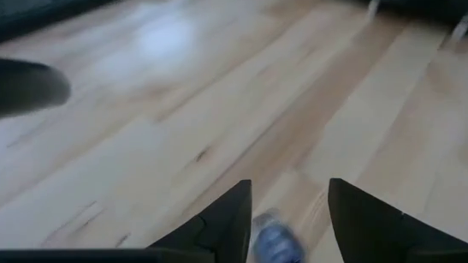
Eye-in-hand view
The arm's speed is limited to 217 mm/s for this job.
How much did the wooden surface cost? I can't tell the price of the wooden surface from a photo.
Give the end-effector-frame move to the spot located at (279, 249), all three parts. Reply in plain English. To touch the spot located at (279, 249), the robot must shift its gripper 0.4 centimeters left, 5.1 centimeters down and 2.2 centimeters forward.
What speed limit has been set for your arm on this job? The arm's speed limit is 217 mm/s.
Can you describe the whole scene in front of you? The view is dim and blurry, showing a light wooden surface made of planks or strips in varying tones. Two dark gripper fingers reach in from the bottom edge, with a small bluish-grey object near them. Another dark, rounded shape pokes in from the left, and the top corners are dark.
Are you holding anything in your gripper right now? Nothing clearly held
